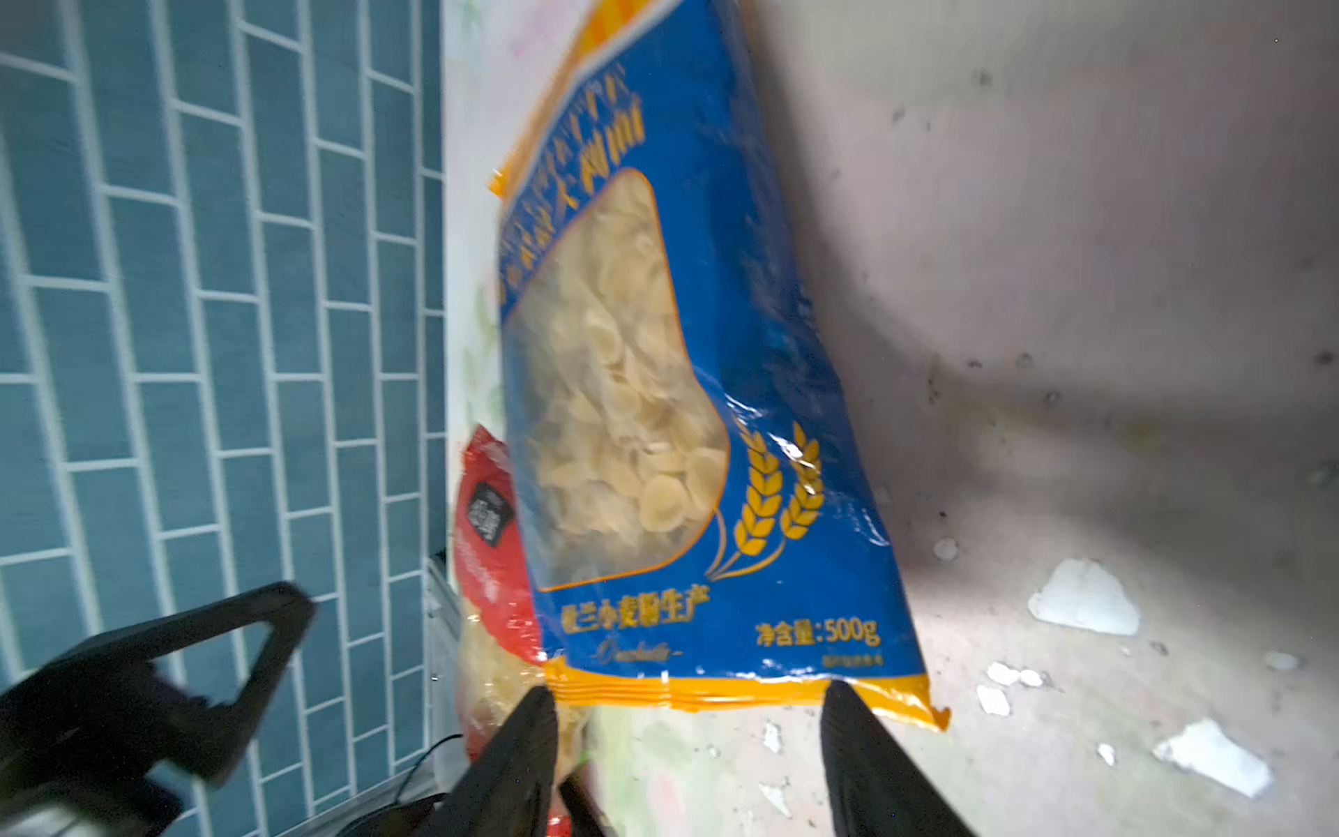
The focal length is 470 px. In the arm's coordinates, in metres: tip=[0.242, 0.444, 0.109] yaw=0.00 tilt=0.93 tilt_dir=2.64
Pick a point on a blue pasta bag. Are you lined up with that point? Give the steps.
Blue pasta bag: at (713, 570)
Spot straight below the gripper: (797, 638)
Offset right in the image ~ -0.027 m
Offset up in the image ~ 0.010 m
Image right, in the arm's axes = (cos(yaw), sin(yaw)) = (cos(0.00), sin(0.00)) = (1.000, 0.000)
Image up, in the arm's axes = (-sin(yaw), cos(yaw)) = (0.000, 1.000)
Move = offset right * image right + offset up * image up = -0.027 * (1.000, 0.000) + 0.010 * (0.000, 1.000) = (-0.027, 0.010) m
Target = tip + move = (0.242, 0.444) + (-0.027, 0.010) = (0.215, 0.454) m
Length of the move = sqrt((-0.027)**2 + 0.010**2) = 0.029 m
Lined up (within 0.02 m)? 0.029 >= 0.02, so no
